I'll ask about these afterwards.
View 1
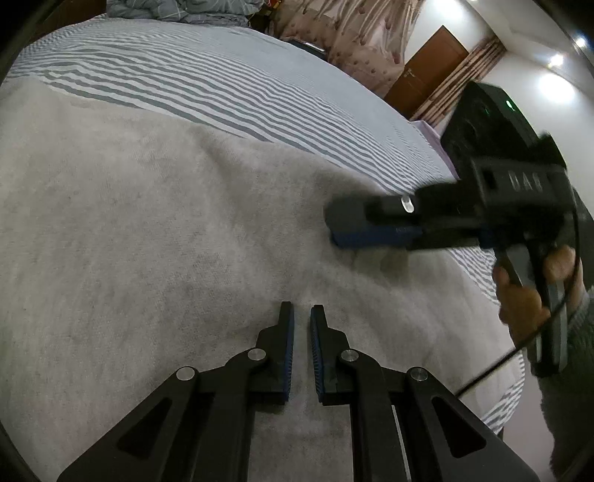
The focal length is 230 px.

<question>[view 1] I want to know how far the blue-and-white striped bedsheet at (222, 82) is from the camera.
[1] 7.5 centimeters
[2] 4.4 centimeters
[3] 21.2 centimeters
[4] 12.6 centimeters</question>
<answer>[3] 21.2 centimeters</answer>
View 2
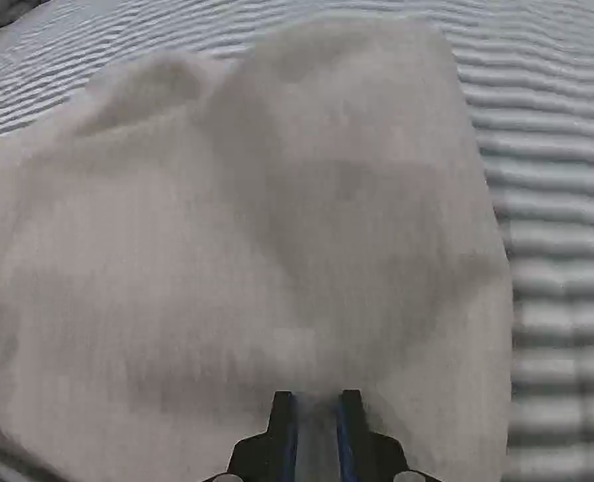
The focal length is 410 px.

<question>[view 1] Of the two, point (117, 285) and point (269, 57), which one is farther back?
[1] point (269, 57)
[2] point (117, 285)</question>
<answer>[1] point (269, 57)</answer>
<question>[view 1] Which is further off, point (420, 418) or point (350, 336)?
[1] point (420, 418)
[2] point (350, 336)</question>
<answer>[2] point (350, 336)</answer>
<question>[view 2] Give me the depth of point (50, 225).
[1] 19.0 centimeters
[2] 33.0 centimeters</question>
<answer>[1] 19.0 centimeters</answer>
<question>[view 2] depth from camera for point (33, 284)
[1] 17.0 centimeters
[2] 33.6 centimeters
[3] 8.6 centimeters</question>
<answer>[1] 17.0 centimeters</answer>
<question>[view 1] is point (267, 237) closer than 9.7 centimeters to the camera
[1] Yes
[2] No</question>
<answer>[2] No</answer>
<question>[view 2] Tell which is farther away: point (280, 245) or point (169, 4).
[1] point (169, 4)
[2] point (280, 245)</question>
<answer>[1] point (169, 4)</answer>
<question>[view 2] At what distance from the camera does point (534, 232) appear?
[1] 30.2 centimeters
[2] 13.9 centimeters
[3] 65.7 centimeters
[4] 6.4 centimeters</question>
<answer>[2] 13.9 centimeters</answer>
